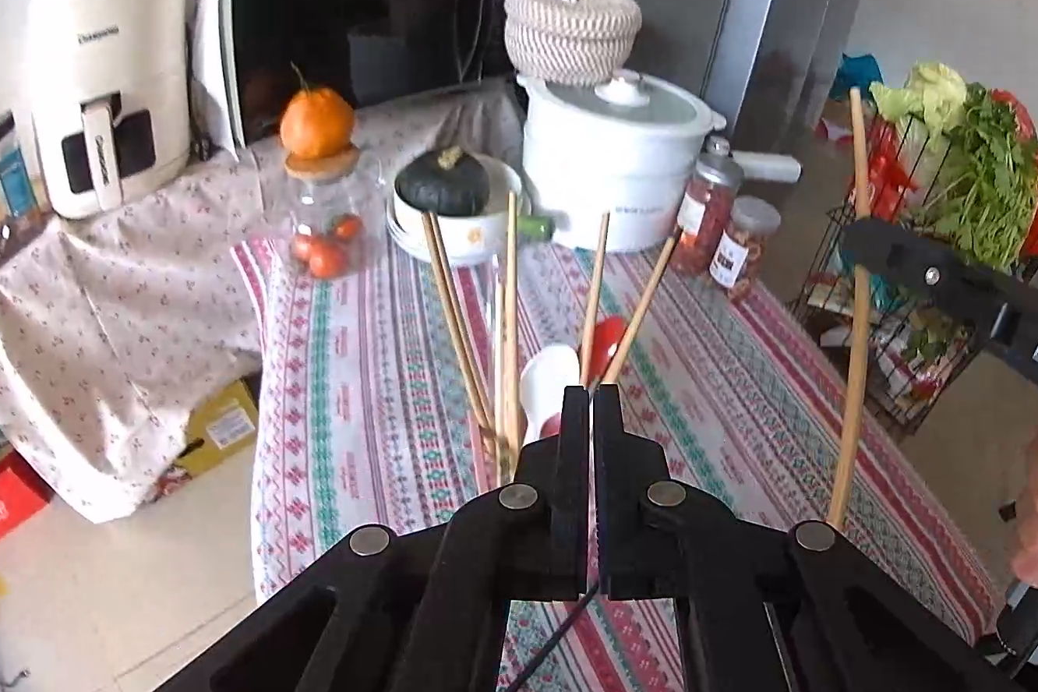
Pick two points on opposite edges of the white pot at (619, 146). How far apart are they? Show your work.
Actual size: about 22.4 cm
Opposite edges: (620, 72), (629, 251)
Apparent size = sqrt((629 - 620)^2 + (251 - 72)^2) = 179 px
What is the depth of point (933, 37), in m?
2.193
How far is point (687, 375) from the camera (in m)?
0.479
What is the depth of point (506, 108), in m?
0.827
